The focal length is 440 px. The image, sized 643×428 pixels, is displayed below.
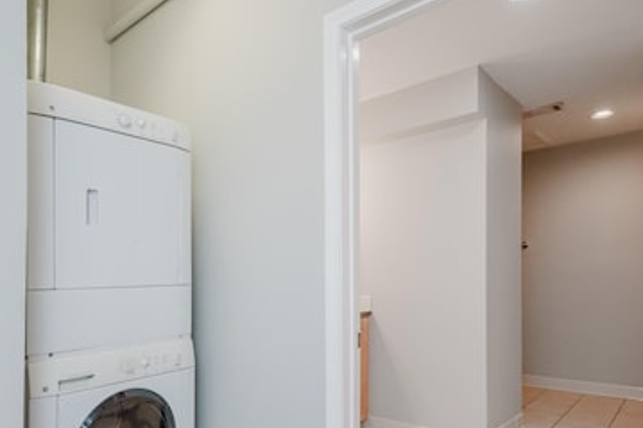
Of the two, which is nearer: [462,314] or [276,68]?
[276,68]

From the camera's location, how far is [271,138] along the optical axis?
6.05 ft

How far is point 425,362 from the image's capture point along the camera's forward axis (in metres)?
3.26

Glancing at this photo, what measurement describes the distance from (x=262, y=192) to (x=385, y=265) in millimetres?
1922

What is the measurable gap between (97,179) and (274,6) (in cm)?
100

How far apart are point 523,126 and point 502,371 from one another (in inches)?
94.5

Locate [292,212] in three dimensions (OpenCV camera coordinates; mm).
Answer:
(-126, 3, 1741)

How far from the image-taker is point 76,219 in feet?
4.63

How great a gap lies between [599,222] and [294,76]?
4.35 meters

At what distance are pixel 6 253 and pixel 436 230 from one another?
282 cm

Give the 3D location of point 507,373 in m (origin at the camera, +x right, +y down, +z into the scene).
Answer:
(1.35, 1.21, 3.37)

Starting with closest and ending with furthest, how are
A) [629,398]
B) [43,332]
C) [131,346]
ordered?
[43,332] → [131,346] → [629,398]

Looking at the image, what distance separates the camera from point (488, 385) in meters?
3.02

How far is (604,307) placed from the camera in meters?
4.85

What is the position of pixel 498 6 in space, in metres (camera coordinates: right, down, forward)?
(0.86, -1.02, 2.55)

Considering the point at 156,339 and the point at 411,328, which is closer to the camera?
the point at 156,339

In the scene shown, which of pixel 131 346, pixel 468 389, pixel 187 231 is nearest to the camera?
pixel 131 346

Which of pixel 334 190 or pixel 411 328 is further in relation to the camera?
pixel 411 328

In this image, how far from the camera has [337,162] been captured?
1635 millimetres

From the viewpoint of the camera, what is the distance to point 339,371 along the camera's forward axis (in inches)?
60.3

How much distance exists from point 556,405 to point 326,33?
13.7 feet

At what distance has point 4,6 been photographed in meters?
1.16

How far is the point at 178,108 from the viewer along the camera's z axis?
7.27ft
